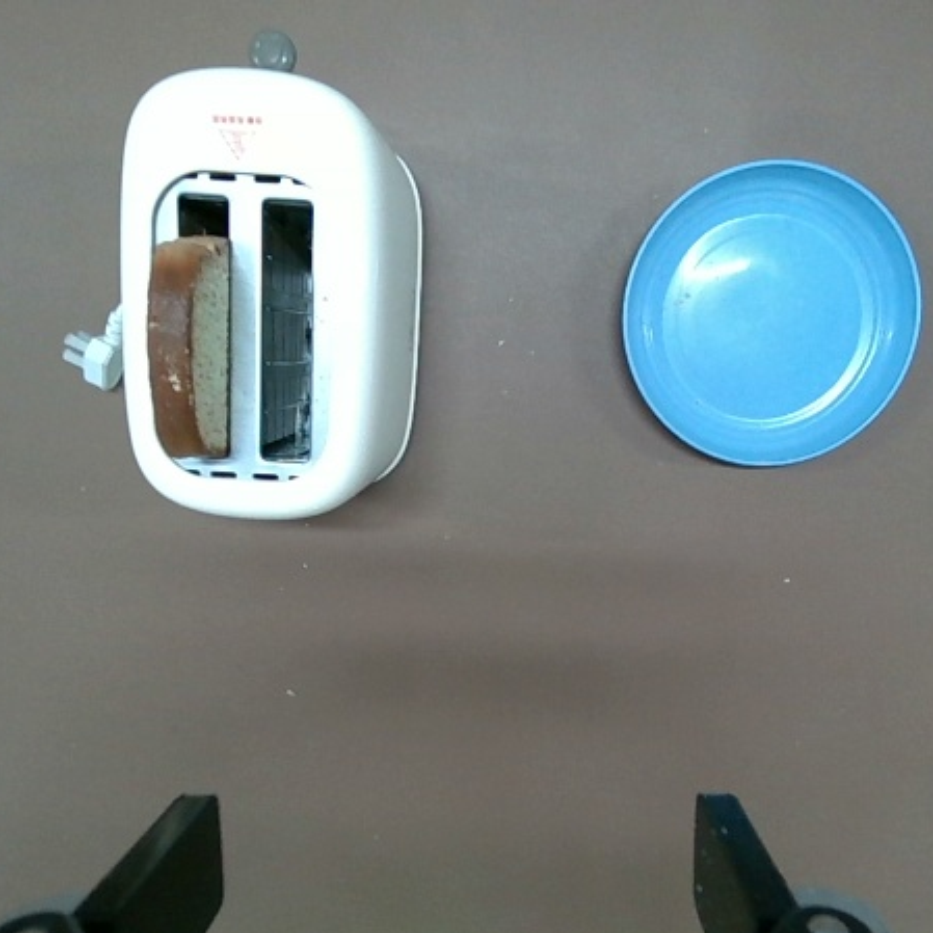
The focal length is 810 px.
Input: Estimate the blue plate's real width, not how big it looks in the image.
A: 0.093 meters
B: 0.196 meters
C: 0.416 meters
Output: B
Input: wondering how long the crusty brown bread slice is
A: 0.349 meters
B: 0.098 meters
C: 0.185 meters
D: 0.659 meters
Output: B
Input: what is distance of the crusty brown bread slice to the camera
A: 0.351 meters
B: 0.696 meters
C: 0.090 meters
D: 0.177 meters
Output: A
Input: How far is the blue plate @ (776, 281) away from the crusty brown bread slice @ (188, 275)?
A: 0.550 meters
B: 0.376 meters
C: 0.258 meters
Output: B
